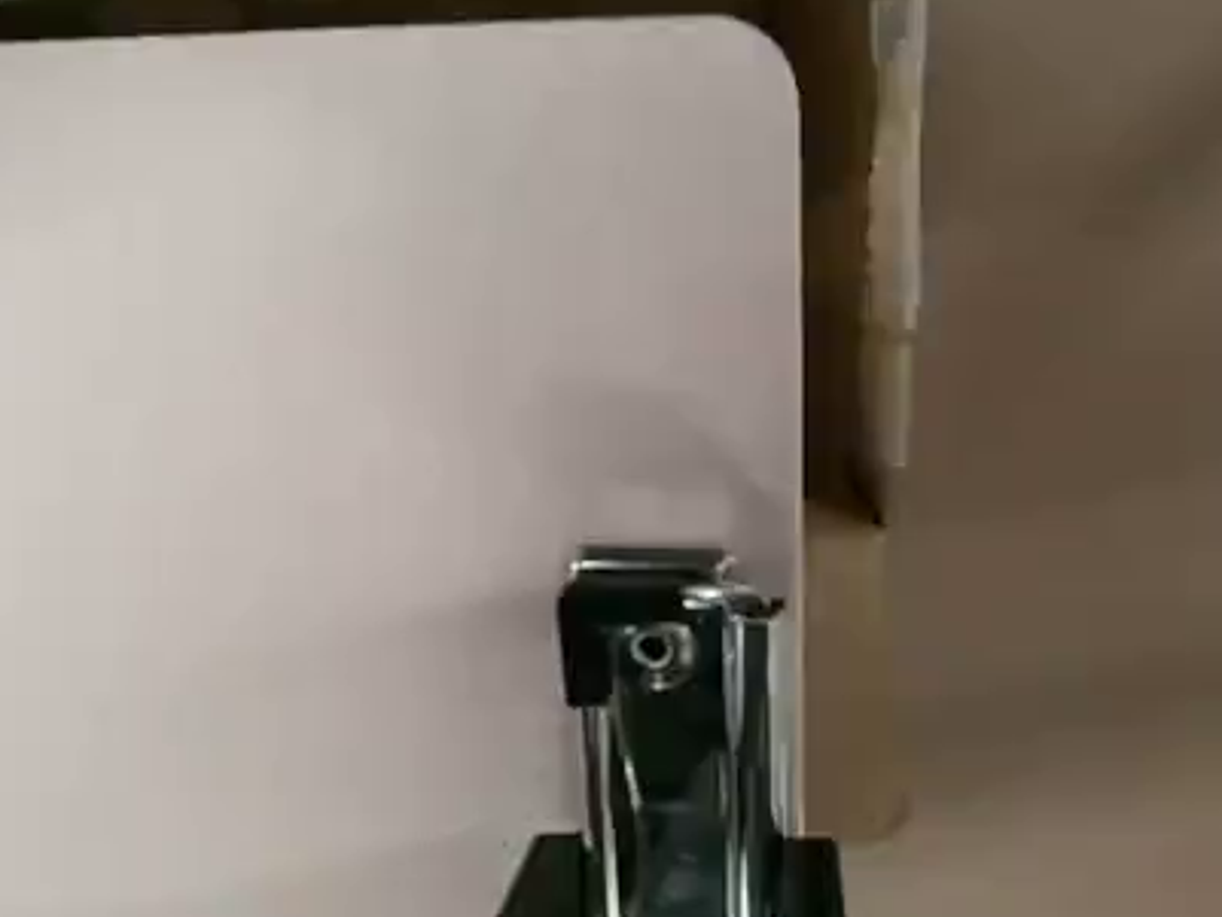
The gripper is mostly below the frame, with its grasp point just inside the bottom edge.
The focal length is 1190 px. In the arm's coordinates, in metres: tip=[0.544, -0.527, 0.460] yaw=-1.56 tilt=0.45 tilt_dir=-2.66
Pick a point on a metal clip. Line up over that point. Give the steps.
Metal clip: pixel (662, 659)
Where the gripper would land: (689, 899)
Gap right in the image: about -0.001 m
Gap up in the image: about 0.029 m
Image right, in the arm's axes = (cos(yaw), sin(yaw)) = (cos(-1.56), sin(-1.56)) = (0.011, -1.000)
Image up, in the arm's axes = (-sin(yaw), cos(yaw)) = (1.000, 0.011)
Move = gap right * image right + gap up * image up = -0.001 * (0.011, -1.000) + 0.029 * (1.000, 0.011) = (0.029, 0.001) m
New position = tip + move = (0.544, -0.527) + (0.029, 0.001) = (0.573, -0.526) m
Distance to move = sqrt(0.029^2 + 0.001^2) = 0.029 m
Lined up to begin with (within 0.02 m)? 0.029 >= 0.02, so no
